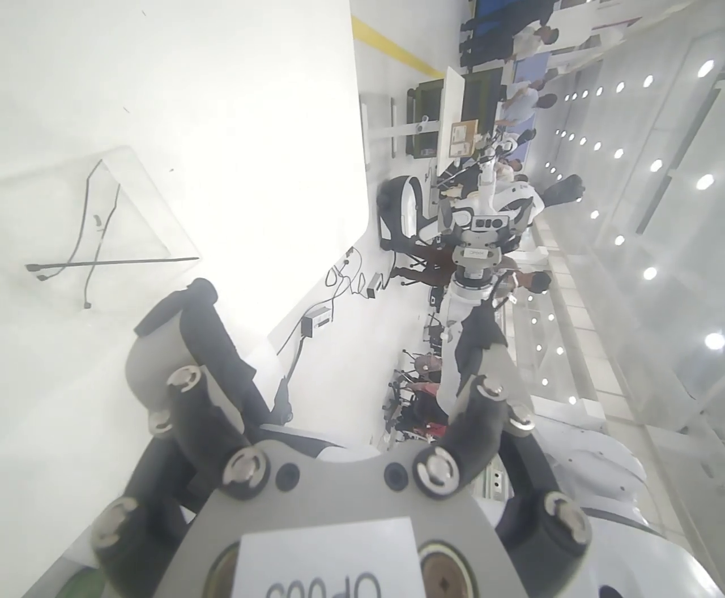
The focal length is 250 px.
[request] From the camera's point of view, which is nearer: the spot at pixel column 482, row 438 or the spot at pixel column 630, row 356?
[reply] the spot at pixel column 482, row 438
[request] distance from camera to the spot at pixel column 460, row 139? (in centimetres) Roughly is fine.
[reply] 195 centimeters
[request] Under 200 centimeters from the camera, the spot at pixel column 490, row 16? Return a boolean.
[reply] false
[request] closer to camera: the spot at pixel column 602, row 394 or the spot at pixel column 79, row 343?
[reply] the spot at pixel column 79, row 343
